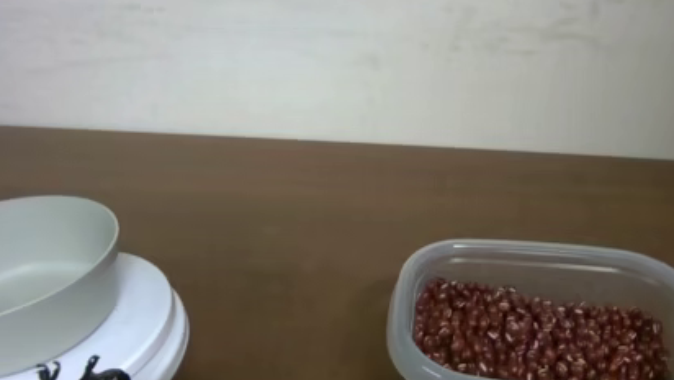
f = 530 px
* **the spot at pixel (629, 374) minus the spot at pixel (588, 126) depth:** -31.6 cm
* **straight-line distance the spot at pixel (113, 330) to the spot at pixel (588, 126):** 50.6 cm
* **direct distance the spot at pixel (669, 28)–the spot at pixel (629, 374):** 40.7 cm
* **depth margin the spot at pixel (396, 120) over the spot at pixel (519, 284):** 31.1 cm
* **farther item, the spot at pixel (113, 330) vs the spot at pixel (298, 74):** The spot at pixel (298, 74)
